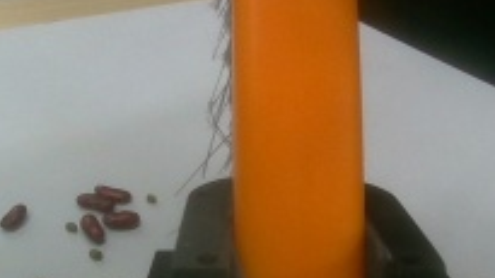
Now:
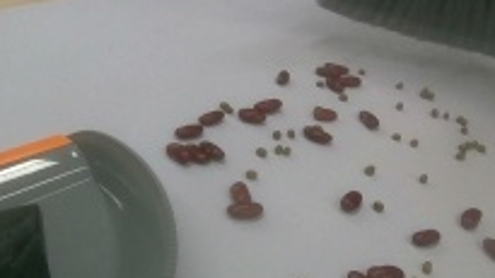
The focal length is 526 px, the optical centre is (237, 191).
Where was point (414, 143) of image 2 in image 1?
out of view
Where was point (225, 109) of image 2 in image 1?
out of view
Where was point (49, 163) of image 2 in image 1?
out of view
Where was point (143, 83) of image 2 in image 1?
out of view
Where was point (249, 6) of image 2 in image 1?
[42, 79]
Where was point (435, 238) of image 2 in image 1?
out of view
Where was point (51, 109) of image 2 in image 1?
out of view
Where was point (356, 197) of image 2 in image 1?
out of view
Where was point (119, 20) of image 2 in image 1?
out of view
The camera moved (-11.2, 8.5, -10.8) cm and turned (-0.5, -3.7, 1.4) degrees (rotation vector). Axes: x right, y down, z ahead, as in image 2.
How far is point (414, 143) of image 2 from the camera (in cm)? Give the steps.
Match in image 1: out of view, so can't triangulate
Estimated depth ~ 30.0 cm
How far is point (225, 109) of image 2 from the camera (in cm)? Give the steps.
Match in image 1: out of view, so can't triangulate
Estimated depth ~ 30.5 cm
